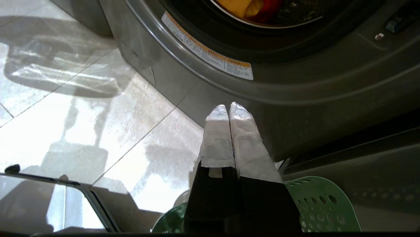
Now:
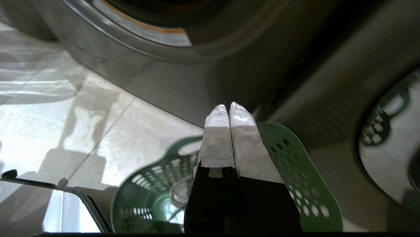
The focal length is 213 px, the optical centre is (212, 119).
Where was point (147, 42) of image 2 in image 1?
[206, 65]
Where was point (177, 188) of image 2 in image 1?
hidden
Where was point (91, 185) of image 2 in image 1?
[119, 188]
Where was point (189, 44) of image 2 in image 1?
[251, 78]
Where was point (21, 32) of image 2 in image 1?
[81, 24]
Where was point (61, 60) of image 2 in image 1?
[111, 57]
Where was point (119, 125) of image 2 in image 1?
[155, 133]
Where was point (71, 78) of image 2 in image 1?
[118, 76]
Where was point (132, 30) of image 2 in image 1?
[193, 50]
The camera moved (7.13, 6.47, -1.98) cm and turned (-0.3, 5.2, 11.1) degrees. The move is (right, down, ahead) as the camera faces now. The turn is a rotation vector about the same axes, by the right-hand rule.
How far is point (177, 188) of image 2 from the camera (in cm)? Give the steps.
Same point in image 1: hidden, so can't triangulate
Depth by eye: about 65.7 cm
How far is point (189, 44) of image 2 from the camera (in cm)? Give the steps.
Same point in image 1: (251, 78)
Lens distortion: small
With the camera's turn undone = (251, 78) rotated by (0.3, -5.2, -11.1) degrees = (223, 72)
Shift in x = 223 - 189 = 34 px
Pixels from centre = 223 - 212 = 11 px
Depth = (focal length * move right - pixels from centre * move ahead) / shift = (213 * 7.13 - 11 * (-1.98)) / 34 = (1518.69 - (-21.78)) / 34 = 1540.47 / 34 = 45.3 cm
